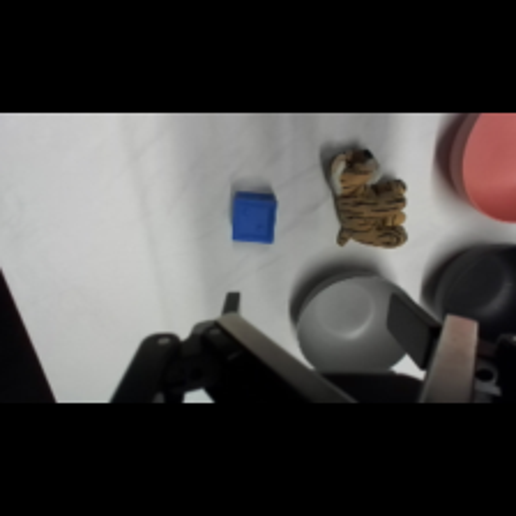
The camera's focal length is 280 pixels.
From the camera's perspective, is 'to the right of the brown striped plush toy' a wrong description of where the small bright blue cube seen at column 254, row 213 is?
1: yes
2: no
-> 1
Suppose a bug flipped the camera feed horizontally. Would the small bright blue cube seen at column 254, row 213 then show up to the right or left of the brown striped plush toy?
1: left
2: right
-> 2
